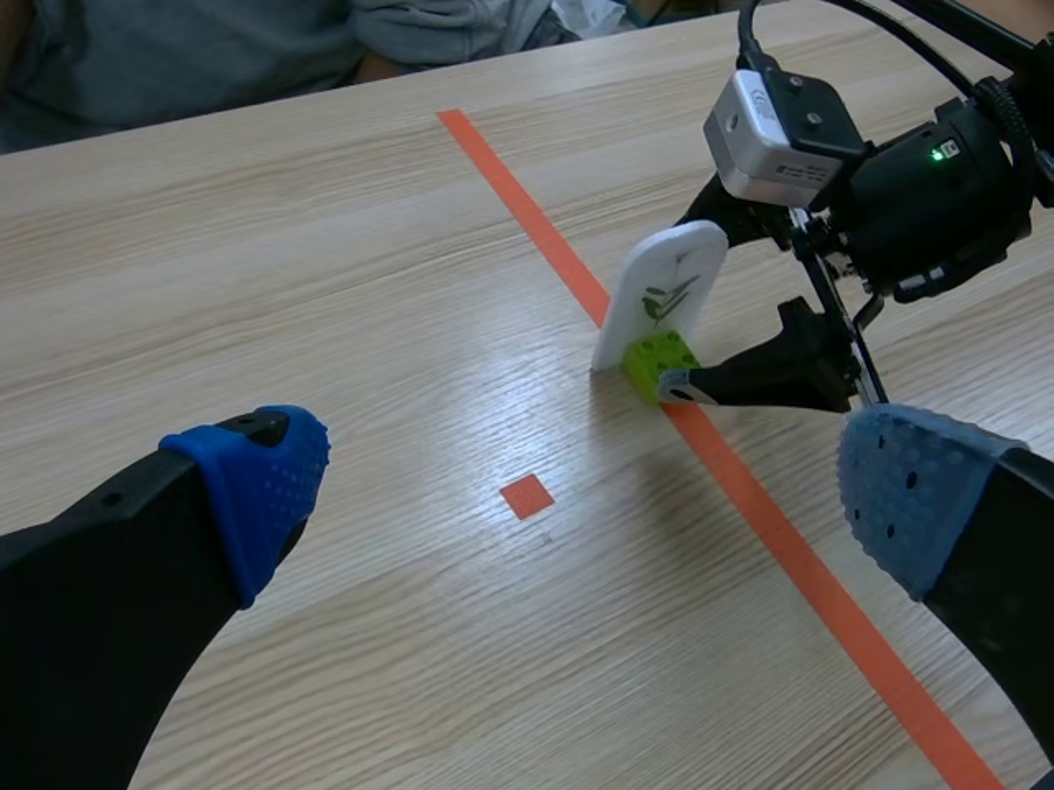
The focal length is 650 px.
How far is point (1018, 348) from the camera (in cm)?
39.3
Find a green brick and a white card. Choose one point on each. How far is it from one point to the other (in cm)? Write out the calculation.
Green brick: at (662, 364), depth ≈ 34.8 cm
White card: at (667, 295), depth ≈ 32.8 cm
Gap across the image ≈ 3.4 cm
Depth gap = 34.8 - 32.8 = 2.0 cm
Straight-line distance = sqrt(gap across the image^2 + depth gap^2) = sqrt(3.4^2 + 2.0^2) = 3.9 cm
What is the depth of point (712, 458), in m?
0.338
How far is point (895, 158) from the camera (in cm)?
24.0
